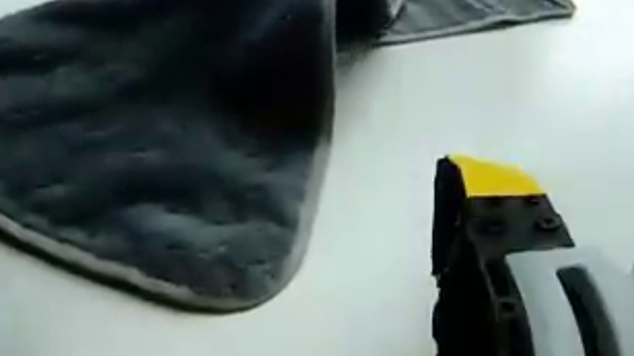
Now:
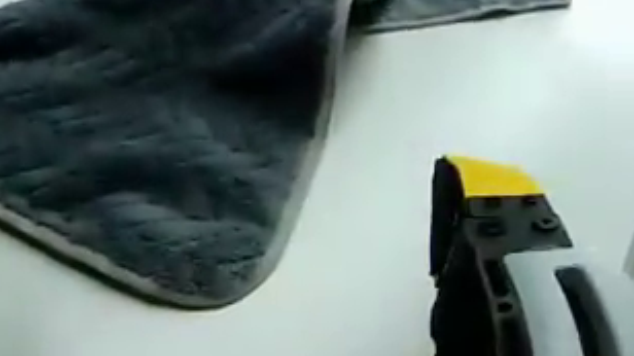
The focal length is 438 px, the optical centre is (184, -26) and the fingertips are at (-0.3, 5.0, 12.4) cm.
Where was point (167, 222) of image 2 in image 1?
[192, 229]
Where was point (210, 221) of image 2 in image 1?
[234, 225]
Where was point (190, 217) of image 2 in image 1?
[213, 222]
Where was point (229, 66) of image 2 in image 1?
[233, 74]
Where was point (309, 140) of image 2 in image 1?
[317, 141]
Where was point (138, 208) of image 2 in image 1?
[160, 219]
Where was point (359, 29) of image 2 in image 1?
[368, 41]
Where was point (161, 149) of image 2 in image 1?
[173, 159]
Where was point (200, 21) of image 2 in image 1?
[201, 29]
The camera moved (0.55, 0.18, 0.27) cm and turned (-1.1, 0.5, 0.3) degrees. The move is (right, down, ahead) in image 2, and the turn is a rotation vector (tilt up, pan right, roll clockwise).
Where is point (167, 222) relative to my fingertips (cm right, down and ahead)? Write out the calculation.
In image 1: (192, 229)
Lens distortion: too large to triangulate
Estimated depth ≈ 15.6 cm
Right of the camera ≈ -0.7 cm
Down from the camera ≈ 10.0 cm
From the fingertips = (right, down, depth) - fingertips = (-0.7, 10.0, 15.6) - (-0.3, 5.0, 12.4) = (-0.4, 5.0, 3.2) cm
Between the fingers? no
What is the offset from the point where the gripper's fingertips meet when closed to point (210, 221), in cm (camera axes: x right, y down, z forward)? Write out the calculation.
In image 1: (234, 225)
Lens distortion: too large to triangulate
Estimated depth ≈ 15.8 cm
Right of the camera ≈ 1.1 cm
Down from the camera ≈ 10.1 cm
From the fingertips = (right, down, depth) - fingertips = (1.1, 10.1, 15.8) - (-0.3, 5.0, 12.4) = (1.4, 5.1, 3.4) cm
Between the fingers? no
